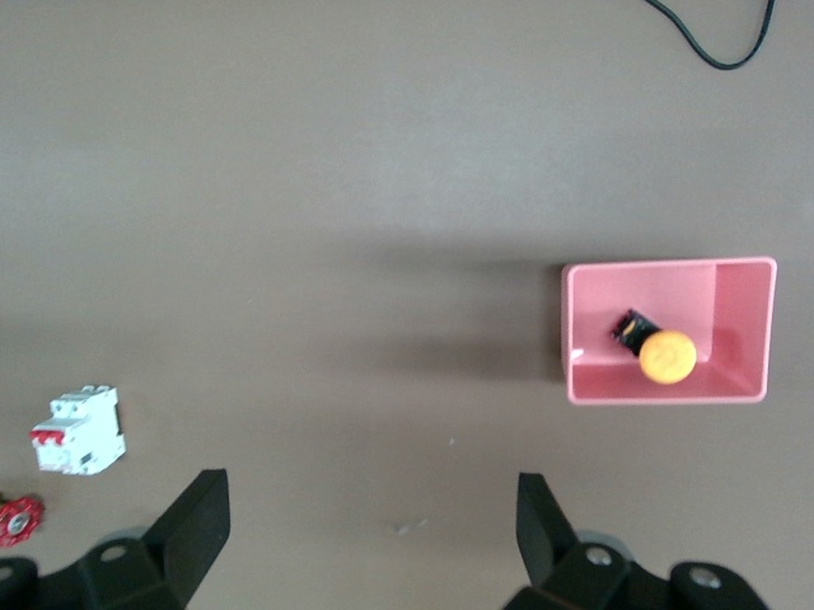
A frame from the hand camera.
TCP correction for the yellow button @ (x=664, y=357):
19.7 cm right; 0.1 cm up.
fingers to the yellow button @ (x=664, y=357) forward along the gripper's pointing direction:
19.1 cm.
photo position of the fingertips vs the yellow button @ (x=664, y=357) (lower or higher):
Lower.
